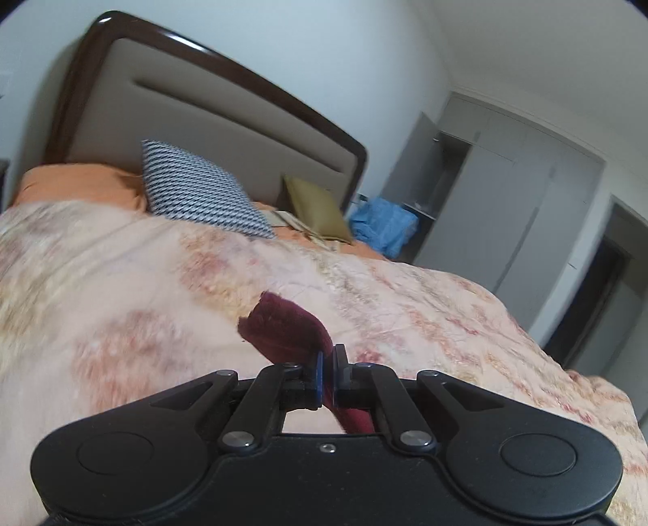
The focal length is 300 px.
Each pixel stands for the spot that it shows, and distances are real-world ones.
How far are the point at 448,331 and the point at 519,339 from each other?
67.0cm

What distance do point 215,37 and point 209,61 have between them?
31.1 cm

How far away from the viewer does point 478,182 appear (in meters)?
2.50

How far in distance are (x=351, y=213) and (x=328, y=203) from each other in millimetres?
1003

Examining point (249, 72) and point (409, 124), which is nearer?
point (249, 72)

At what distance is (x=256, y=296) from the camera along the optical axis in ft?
1.49

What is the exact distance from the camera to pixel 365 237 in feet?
8.20

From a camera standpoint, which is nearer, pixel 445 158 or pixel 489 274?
pixel 489 274

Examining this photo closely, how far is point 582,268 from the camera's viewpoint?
1.98m

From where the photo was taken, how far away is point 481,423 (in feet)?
0.20

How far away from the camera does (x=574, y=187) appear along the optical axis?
1.98 metres

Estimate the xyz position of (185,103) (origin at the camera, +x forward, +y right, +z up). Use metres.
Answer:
(0.933, -0.554, 0.678)

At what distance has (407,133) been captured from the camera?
2.48 meters

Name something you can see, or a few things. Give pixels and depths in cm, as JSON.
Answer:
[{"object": "olive cushion", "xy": [316, 206], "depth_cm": 151.3}, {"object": "headboard", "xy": [202, 117], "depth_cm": 102.1}, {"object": "chequered pillow", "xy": [202, 189], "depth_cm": 81.2}]

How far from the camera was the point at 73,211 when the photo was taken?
0.35 m

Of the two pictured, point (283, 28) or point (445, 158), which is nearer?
point (283, 28)

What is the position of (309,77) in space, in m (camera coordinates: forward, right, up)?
(1.507, -0.116, 1.191)

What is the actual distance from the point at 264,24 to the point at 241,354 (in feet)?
5.34
